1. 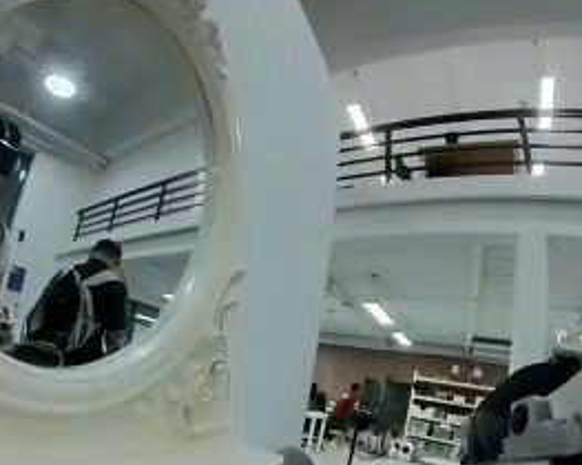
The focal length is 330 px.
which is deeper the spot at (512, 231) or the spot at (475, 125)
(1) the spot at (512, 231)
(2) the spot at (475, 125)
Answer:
(2)
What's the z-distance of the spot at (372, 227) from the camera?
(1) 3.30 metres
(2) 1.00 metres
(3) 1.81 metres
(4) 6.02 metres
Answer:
(1)
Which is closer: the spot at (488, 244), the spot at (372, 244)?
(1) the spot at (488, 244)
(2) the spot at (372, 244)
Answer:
(1)
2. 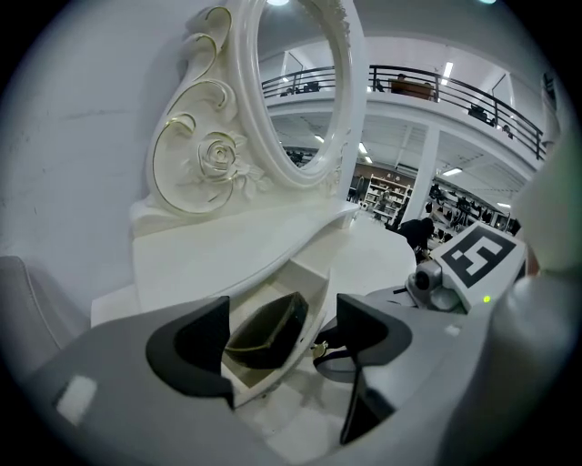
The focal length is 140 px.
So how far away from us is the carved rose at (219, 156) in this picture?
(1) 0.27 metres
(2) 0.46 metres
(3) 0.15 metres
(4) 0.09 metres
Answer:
(3)
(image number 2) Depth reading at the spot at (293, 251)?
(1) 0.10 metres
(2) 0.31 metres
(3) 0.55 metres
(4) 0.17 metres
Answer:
(4)
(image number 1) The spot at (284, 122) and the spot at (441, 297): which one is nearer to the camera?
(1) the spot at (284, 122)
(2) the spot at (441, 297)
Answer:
(1)
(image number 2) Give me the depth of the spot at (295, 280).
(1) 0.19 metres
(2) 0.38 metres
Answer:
(1)
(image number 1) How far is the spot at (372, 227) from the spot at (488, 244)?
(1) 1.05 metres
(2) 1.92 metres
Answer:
(1)
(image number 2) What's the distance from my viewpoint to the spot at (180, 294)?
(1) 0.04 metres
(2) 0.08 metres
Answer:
(2)
